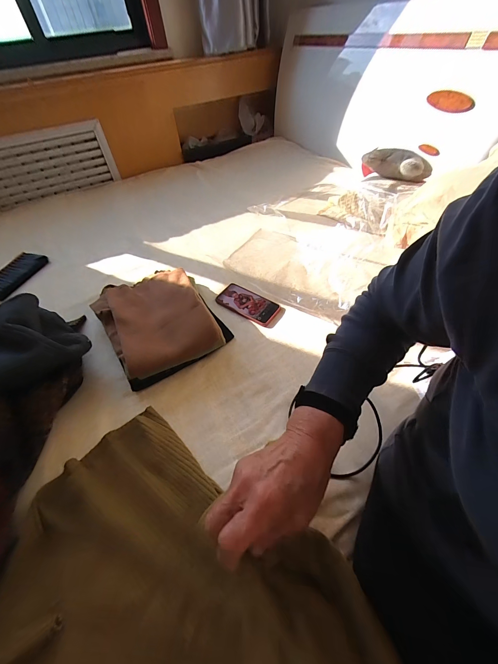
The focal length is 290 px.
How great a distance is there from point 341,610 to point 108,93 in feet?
4.886

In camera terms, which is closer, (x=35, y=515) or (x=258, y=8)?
(x=35, y=515)

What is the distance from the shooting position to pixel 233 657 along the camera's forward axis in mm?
329

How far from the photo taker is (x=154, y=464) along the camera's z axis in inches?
18.80

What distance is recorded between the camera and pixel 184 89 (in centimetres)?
109.9

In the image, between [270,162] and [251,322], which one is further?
[270,162]

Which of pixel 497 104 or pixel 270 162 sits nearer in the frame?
pixel 497 104

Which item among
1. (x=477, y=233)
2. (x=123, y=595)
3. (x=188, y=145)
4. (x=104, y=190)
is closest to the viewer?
(x=477, y=233)

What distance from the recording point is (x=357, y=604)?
1.057 feet

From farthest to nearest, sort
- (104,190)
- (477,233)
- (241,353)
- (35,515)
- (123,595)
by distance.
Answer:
(104,190) → (241,353) → (35,515) → (123,595) → (477,233)

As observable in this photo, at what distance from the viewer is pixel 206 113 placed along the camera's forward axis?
1210 mm

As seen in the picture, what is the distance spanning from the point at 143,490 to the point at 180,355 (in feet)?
0.822

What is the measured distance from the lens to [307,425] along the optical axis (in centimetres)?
30.1

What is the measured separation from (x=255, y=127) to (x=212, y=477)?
1573mm

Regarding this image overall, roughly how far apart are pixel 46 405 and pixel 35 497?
5.83 inches

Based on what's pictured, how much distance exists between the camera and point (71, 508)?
435mm

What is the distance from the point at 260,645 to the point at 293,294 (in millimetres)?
628

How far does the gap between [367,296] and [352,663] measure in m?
0.392

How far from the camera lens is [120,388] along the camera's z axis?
602 mm

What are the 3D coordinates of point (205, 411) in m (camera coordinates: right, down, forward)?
(-0.086, 0.158, 0.565)

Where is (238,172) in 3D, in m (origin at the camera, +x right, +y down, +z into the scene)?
(-0.046, -0.713, 1.278)

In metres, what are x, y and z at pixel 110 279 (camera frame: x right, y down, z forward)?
(-0.402, -0.154, 0.832)

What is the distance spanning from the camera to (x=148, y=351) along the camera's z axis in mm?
575
